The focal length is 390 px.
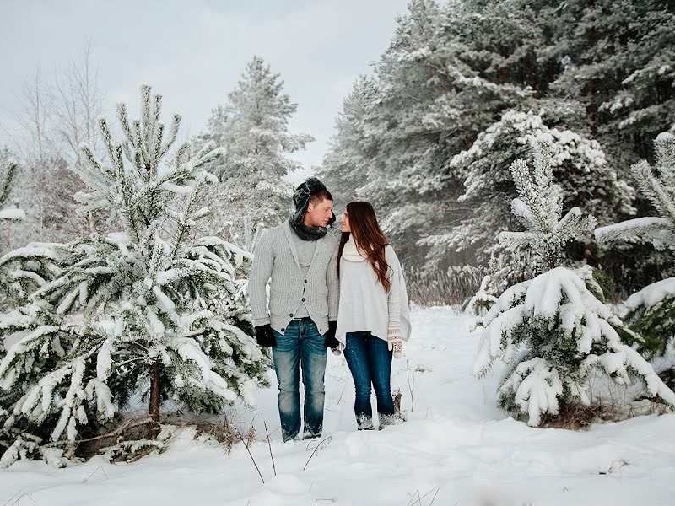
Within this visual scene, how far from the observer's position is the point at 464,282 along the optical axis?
12.9m

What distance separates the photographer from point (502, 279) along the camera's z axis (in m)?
9.68

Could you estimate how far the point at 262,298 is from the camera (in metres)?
2.84

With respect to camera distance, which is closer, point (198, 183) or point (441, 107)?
point (198, 183)

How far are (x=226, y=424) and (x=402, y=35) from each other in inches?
601

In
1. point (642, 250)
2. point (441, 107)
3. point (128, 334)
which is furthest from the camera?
point (441, 107)

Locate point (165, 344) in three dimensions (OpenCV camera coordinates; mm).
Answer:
(-1212, 645, 2697)

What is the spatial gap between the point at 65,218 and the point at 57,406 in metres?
14.0

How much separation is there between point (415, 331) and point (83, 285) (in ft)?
19.9

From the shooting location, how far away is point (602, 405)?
308 centimetres

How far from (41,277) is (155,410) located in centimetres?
138

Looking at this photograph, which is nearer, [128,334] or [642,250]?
[128,334]

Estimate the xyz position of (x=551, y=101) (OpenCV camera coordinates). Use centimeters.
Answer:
(600, -426, 1106)

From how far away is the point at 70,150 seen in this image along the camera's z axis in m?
13.6

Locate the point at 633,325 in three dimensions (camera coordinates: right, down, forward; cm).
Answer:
(231, 57, 309)

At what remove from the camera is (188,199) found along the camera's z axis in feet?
9.05

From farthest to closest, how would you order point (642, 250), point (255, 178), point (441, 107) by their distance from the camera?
point (255, 178) → point (441, 107) → point (642, 250)

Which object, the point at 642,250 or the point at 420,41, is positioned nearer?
the point at 642,250

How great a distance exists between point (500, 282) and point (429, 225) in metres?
6.23

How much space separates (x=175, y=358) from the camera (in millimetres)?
2675

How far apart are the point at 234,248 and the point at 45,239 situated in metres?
13.4

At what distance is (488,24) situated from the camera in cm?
1263

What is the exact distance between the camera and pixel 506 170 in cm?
1061
